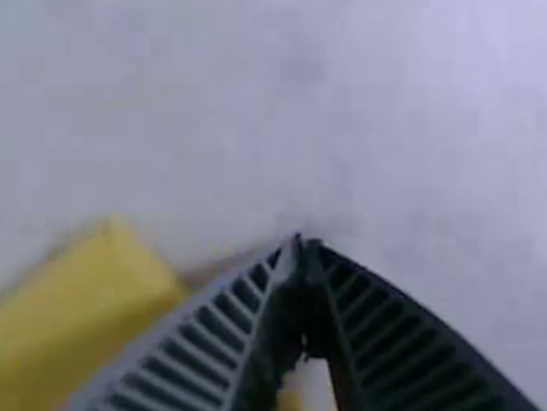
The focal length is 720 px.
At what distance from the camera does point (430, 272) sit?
143 mm

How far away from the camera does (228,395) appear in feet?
0.315

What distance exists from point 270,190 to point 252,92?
0.061 feet

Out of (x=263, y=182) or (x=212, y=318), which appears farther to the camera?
(x=263, y=182)

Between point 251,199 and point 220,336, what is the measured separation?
0.036 m

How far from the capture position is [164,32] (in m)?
0.129

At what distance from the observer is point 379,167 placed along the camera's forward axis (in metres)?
0.138

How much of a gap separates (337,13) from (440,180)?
0.038 m

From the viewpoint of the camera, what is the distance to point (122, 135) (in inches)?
5.20

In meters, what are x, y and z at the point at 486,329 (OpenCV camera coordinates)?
(0.044, 0.025, 0.147)

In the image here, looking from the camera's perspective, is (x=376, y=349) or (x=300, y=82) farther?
(x=300, y=82)

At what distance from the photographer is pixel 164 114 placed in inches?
5.19

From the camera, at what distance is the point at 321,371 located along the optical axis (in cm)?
13.8

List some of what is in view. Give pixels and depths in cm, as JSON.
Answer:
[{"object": "yellow triangle", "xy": [18, 360], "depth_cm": 13.7}]

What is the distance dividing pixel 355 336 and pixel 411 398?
0.014 meters

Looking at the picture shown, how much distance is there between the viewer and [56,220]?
135 millimetres

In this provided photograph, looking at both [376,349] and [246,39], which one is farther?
[246,39]

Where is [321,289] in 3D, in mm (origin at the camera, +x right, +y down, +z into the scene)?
(8, 13, 117)
